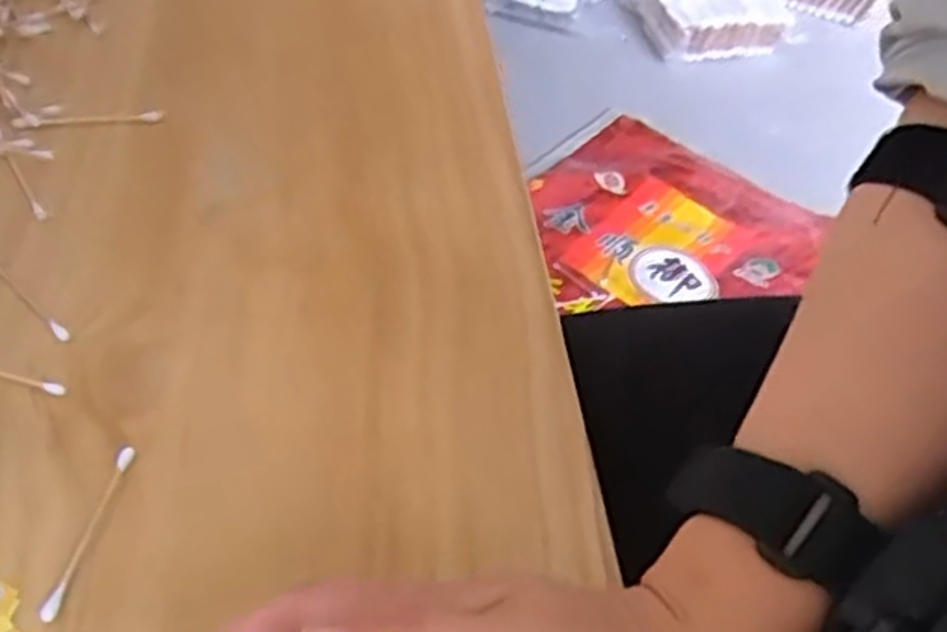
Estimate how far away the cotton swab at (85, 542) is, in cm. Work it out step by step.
Edges: (131, 445), (43, 622)
Real size ≈ 7.1 cm
Apparent size = √((131 - 43)² + (622 - 445)²) = 198 px
Focal length ≈ 930 px
Depth = focal length · real size / apparent size = 930 · 7.1 / 198 = 33.3 cm
